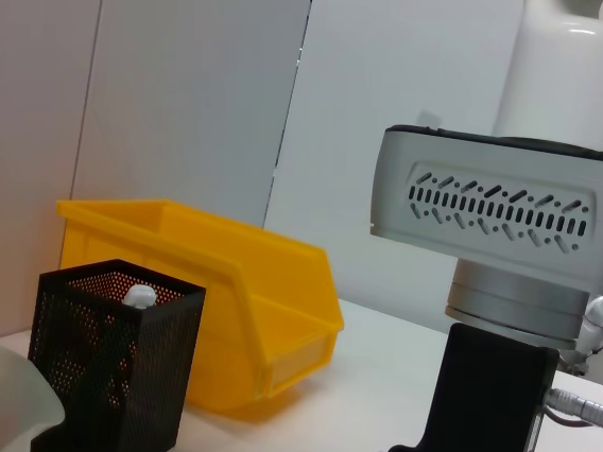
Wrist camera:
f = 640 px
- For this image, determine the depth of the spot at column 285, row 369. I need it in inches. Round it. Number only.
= 19
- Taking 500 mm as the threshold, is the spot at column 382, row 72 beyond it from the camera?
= yes
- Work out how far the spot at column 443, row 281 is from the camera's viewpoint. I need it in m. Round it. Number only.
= 0.86
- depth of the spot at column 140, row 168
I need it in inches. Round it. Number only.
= 25
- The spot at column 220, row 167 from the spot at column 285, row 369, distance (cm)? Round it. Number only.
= 36
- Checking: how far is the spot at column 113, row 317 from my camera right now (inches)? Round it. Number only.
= 14
